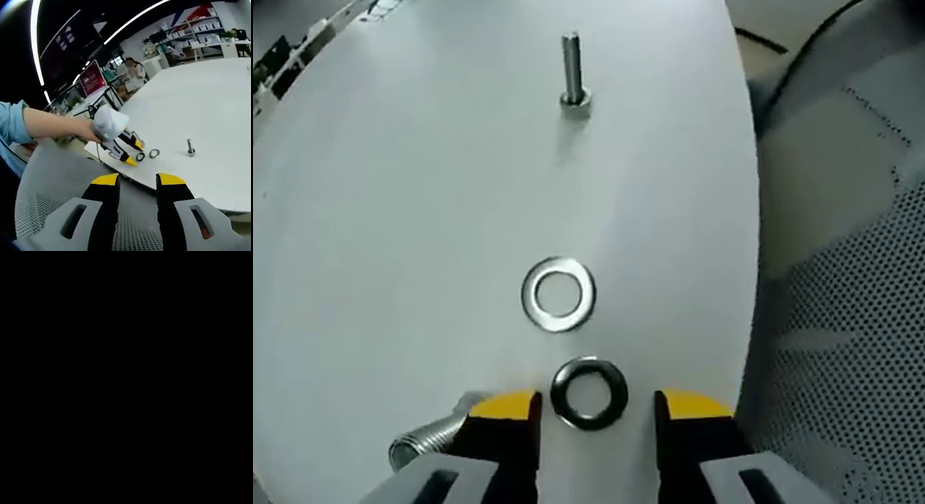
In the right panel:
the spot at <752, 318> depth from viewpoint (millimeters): 134
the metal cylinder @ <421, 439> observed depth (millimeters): 61
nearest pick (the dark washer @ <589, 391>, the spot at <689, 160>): dark washer @ <589, 391>
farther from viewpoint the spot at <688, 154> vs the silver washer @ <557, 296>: spot at <688, 154>
